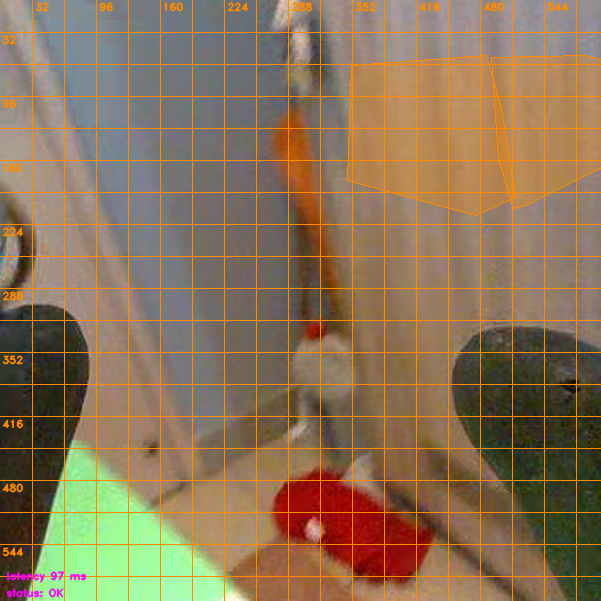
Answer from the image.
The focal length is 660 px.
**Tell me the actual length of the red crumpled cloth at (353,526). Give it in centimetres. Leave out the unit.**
26.5

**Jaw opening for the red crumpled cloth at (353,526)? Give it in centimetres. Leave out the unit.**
11.9

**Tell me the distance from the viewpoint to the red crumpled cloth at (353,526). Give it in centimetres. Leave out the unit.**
102.6

